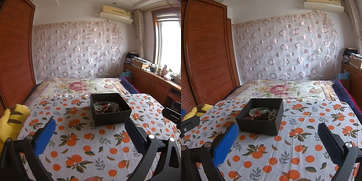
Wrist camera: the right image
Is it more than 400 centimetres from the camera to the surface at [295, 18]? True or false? false
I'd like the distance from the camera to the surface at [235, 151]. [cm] Looks like 21.9 centimetres.
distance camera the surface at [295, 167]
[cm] That's 16.1 centimetres.
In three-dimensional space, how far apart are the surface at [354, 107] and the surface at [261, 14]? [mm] About 2420 millimetres apart.
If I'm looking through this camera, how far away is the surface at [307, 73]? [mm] 2061 millimetres, roughly.
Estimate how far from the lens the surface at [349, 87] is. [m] It's roughly 1.443 metres from the lens.
